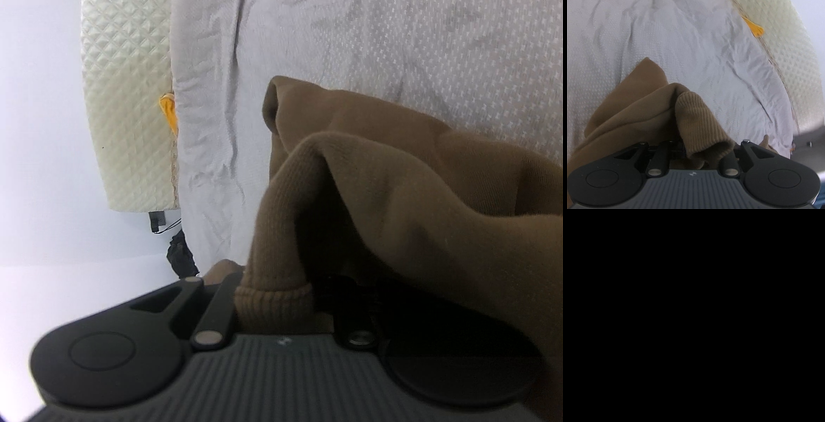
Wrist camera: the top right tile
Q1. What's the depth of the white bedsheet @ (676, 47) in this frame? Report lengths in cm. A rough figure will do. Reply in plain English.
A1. The distance from the camera to the white bedsheet @ (676, 47) is 33 cm.

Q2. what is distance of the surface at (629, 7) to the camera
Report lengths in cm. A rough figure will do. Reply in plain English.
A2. The surface at (629, 7) lies at roughly 24 cm from the camera.

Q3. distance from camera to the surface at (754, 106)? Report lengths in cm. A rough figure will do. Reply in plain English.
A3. The surface at (754, 106) appears at a camera distance of 59 cm.

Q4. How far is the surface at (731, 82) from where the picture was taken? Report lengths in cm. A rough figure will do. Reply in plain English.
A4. The range from the camera to the surface at (731, 82) is 50 cm.

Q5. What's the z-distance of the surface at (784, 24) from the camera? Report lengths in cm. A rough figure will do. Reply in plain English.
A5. The range from the camera to the surface at (784, 24) is 61 cm.

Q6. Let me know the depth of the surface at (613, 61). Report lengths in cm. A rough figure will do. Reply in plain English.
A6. From where the picture was taken, the surface at (613, 61) is about 19 cm away.

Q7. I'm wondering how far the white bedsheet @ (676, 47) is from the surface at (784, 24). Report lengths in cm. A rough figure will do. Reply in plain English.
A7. From the surface at (784, 24) to the white bedsheet @ (676, 47) it is 83 cm.

